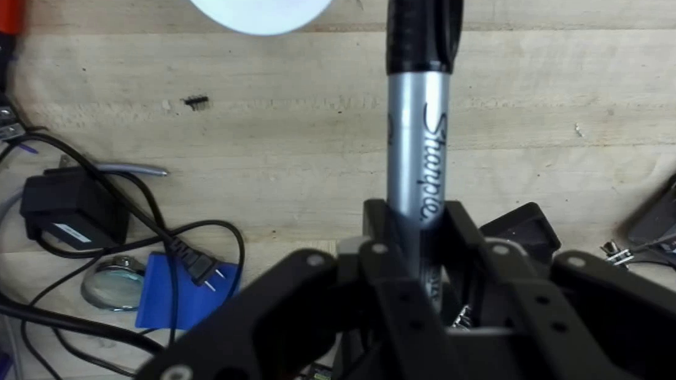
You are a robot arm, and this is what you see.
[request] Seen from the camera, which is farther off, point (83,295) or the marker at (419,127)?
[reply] Point (83,295)
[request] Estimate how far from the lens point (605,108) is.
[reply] 12.9 inches
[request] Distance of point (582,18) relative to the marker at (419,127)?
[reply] 8.2 inches
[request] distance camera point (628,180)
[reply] 14.7 inches
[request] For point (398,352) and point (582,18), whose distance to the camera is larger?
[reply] Point (582,18)
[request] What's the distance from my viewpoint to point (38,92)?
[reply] 11.4 inches
